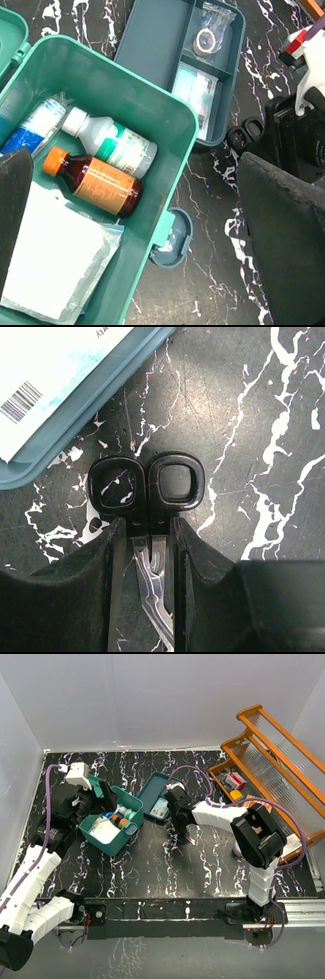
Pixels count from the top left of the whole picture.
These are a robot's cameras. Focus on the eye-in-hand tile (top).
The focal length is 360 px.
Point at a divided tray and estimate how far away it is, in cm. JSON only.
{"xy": [165, 30], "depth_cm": 48.8}
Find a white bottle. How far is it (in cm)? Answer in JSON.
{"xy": [114, 150], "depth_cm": 36.7}
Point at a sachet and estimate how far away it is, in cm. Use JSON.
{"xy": [192, 88], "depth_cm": 46.5}
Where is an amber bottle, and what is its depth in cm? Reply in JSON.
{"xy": [96, 181], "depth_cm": 34.9}
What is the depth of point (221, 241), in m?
0.414
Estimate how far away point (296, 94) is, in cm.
35.4
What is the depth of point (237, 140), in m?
0.462
